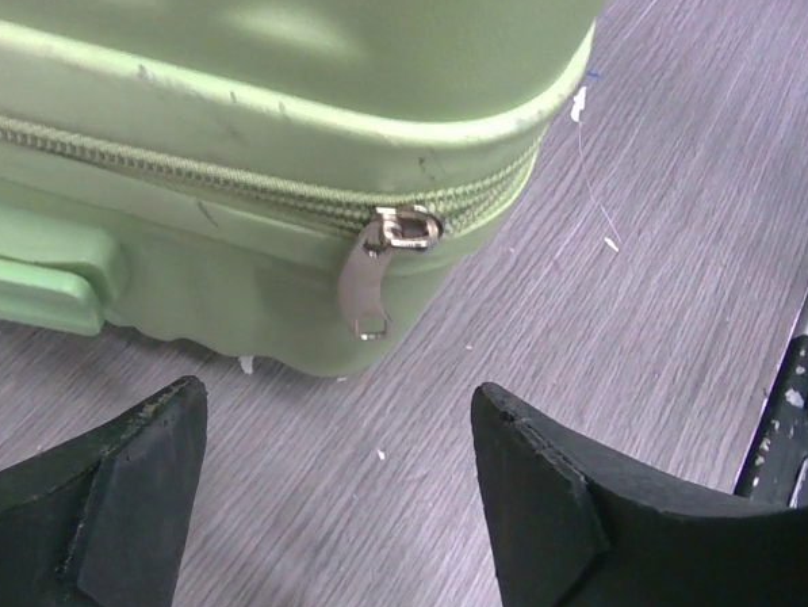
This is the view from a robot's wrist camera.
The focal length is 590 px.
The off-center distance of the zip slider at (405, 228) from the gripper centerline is 1.3 centimetres to the right.
